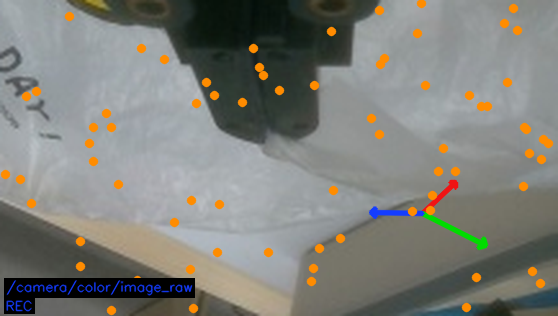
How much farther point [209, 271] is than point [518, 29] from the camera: 27.1 cm.
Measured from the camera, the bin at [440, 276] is 32.1 cm away.
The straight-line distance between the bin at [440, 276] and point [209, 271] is 26.7 cm.
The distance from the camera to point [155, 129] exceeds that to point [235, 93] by 26.8 cm.
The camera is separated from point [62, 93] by 32.3 cm.
